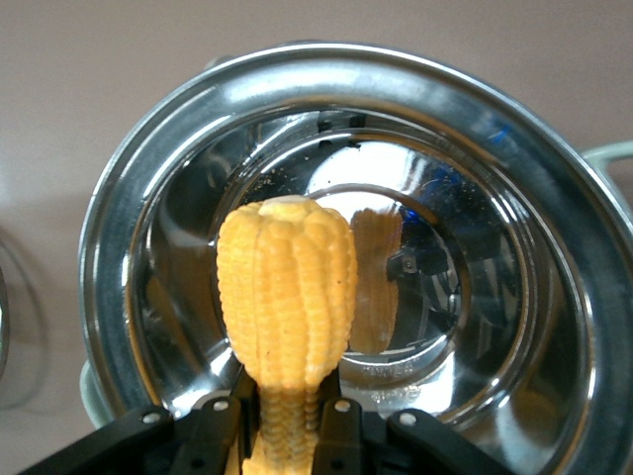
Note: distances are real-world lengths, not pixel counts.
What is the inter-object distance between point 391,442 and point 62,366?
16.64 inches

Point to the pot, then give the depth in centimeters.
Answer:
(535, 198), 12.9 centimeters

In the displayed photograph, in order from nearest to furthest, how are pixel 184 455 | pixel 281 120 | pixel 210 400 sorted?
pixel 184 455, pixel 210 400, pixel 281 120

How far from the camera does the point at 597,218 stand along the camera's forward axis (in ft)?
0.391

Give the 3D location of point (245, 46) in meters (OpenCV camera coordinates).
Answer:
(-0.052, -0.138, 0.273)

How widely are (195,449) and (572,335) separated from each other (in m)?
0.139

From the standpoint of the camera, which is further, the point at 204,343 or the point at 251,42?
the point at 251,42

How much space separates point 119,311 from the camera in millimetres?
172

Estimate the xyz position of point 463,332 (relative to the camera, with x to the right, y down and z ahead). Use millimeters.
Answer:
(75, 49, 199)

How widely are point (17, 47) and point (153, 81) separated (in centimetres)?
15.0

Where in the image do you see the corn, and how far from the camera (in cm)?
(286,286), 11.8 cm

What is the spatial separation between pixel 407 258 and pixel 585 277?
8.9cm

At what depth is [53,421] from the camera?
0.425m

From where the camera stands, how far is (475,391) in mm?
190

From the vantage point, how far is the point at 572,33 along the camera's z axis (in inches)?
8.38

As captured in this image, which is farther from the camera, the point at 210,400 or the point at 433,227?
the point at 433,227

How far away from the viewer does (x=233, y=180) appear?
18.2 centimetres

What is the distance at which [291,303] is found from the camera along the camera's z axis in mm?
119

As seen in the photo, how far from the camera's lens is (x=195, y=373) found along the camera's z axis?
193mm
